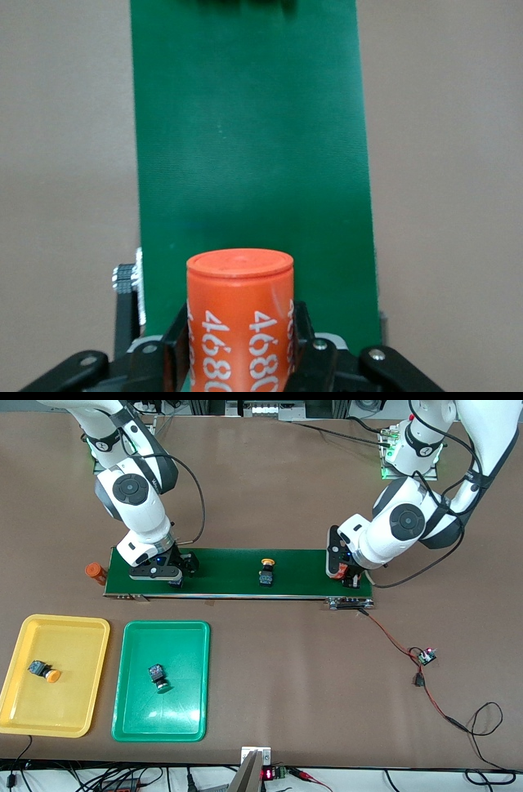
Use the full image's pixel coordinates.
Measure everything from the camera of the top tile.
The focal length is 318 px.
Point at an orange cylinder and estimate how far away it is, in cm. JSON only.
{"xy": [239, 315], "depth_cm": 11.1}
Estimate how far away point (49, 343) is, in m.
0.249
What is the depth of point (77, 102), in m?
0.260
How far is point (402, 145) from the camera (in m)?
0.291
